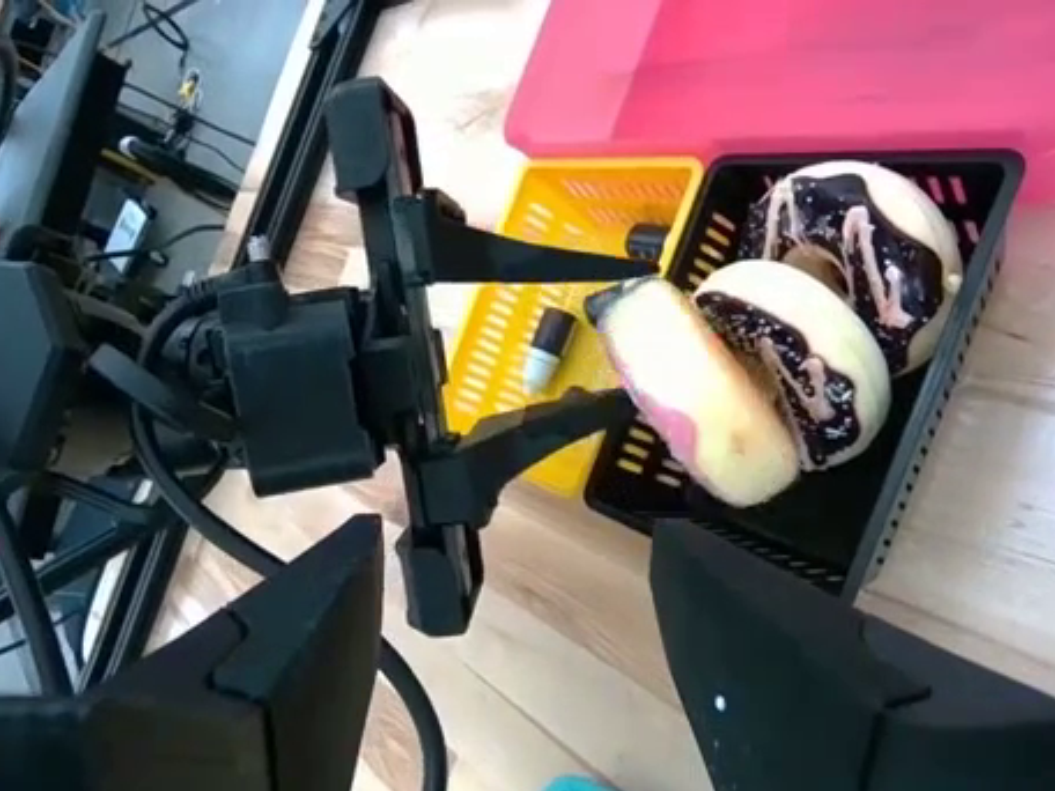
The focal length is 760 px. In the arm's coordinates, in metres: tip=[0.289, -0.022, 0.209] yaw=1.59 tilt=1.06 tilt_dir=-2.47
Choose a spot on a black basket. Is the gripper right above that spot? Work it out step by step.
Black basket: pixel (822, 530)
Spot straight below the gripper: (983, 659)
Offset right in the picture: about -0.041 m
Offset up in the picture: about 0.052 m
Picture right, in the arm's axes = (cos(yaw), sin(yaw)) = (cos(1.59), sin(1.59)) = (-0.019, 1.000)
Picture up, in the arm's axes = (-sin(yaw), cos(yaw)) = (-1.000, -0.019)
Move = offset right * picture right + offset up * picture up = -0.041 * (-0.019, 1.000) + 0.052 * (-1.000, -0.019) = (-0.051, -0.042) m
Goal = tip + move = (0.289, -0.022) + (-0.051, -0.042) = (0.238, -0.064) m
Length of the move = sqrt((-0.051)^2 + (-0.042)^2) = 0.066 m
Lined up (within 0.02 m)? 0.066 >= 0.02, so no
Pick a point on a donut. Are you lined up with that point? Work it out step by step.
Donut: pixel (843, 220)
Spot straight below the gripper: (983, 659)
Offset right in the picture: about 0.011 m (measured parallel to the ground, though from here the point appears left of the landing spot)
Offset up in the picture: about 0.136 m
Picture right, in the arm's axes = (cos(yaw), sin(yaw)) = (cos(1.59), sin(1.59)) = (-0.019, 1.000)
Picture up, in the arm's axes = (-sin(yaw), cos(yaw)) = (-1.000, -0.019)
Move = offset right * picture right + offset up * picture up = 0.011 * (-0.019, 1.000) + 0.136 * (-1.000, -0.019) = (-0.136, 0.008) m
Goal = tip + move = (0.289, -0.022) + (-0.136, 0.008) = (0.153, -0.014) m
Length of the move = sqrt((-0.136)^2 + 0.008^2) = 0.136 m
Lined up (within 0.02 m)? 0.136 >= 0.02, so no
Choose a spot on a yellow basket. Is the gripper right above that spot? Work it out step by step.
Yellow basket: pixel (584, 197)
Spot straight below the gripper: (983, 659)
Offset right in the picture: about -0.112 m
Offset up in the picture: about 0.237 m
Picture right, in the arm's axes = (cos(yaw), sin(yaw)) = (cos(1.59), sin(1.59)) = (-0.019, 1.000)
Picture up, in the arm's axes = (-sin(yaw), cos(yaw)) = (-1.000, -0.019)
Move = offset right * picture right + offset up * picture up = -0.112 * (-0.019, 1.000) + 0.237 * (-1.000, -0.019) = (-0.235, -0.117) m
Goal = tip + move = (0.289, -0.022) + (-0.235, -0.117) = (0.054, -0.139) m
Length of the move = sqrt((-0.235)^2 + (-0.117)^2) = 0.263 m
Lined up (within 0.02 m)? 0.263 >= 0.02, so no
